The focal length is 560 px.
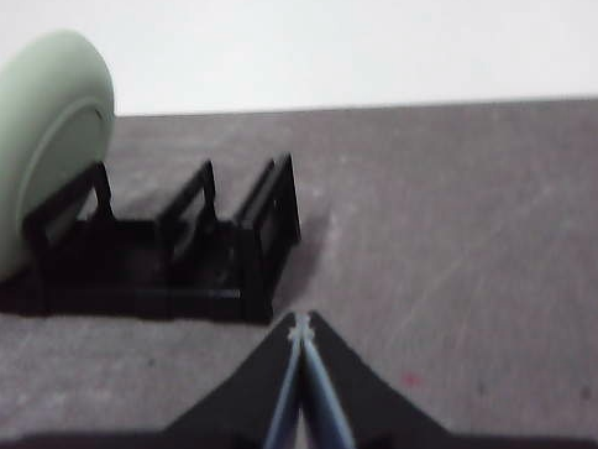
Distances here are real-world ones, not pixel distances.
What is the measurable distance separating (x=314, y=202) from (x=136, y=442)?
481 millimetres

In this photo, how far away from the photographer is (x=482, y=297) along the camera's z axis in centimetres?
38.0

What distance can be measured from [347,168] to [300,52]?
0.856ft

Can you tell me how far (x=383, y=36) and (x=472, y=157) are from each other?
0.253 metres

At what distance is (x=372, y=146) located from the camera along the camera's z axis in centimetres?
64.5

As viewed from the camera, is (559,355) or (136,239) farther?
(136,239)

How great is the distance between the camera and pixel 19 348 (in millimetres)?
379

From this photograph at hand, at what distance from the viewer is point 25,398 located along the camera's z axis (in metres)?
0.336

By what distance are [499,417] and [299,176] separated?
13.93 inches

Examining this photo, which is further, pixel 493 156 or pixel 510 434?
pixel 493 156

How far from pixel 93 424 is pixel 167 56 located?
2.016 feet

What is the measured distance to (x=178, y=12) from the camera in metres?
0.780

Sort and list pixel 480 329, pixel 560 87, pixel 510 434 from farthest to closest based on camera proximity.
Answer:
pixel 560 87
pixel 480 329
pixel 510 434

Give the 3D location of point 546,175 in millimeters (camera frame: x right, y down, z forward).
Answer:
(237, -47, 533)

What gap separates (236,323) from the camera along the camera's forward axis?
381 millimetres

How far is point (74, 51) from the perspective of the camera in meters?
0.371

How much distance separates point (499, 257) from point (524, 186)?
13.1 centimetres

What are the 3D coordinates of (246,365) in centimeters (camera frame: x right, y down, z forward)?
(-0.9, 2.5, 10.0)

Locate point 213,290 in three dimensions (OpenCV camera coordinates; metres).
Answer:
(-0.059, 0.045, 0.381)

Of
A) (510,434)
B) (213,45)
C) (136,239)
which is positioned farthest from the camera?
(213,45)

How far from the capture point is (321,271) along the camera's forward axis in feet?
1.399

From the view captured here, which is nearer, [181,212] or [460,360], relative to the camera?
[460,360]

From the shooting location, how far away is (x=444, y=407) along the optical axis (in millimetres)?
300
